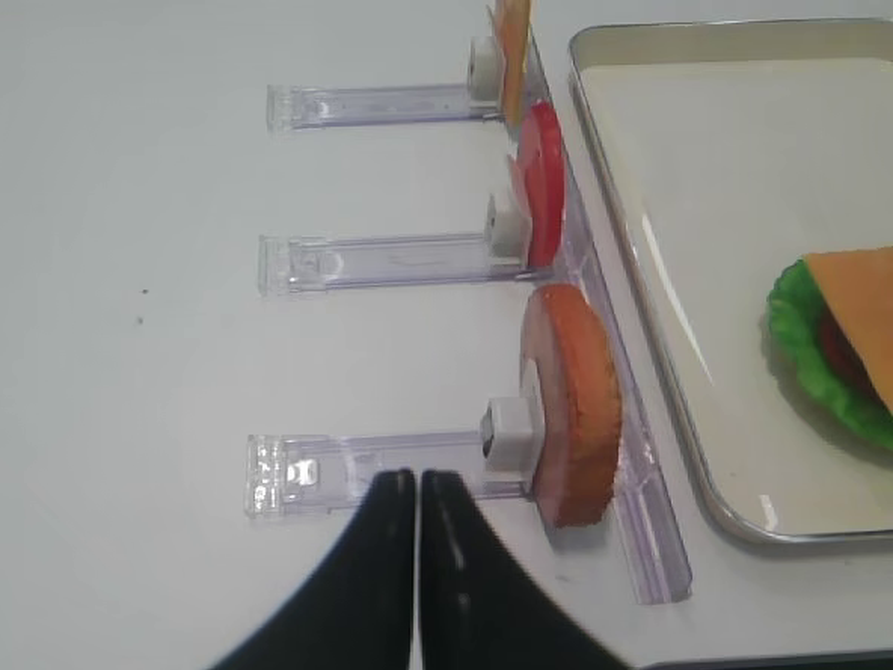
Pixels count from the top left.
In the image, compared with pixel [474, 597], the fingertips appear higher.
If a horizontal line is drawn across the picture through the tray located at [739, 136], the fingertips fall below it.
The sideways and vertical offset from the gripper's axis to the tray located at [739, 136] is 21cm to the right and 1cm up.
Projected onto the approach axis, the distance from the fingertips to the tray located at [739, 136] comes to 38cm.
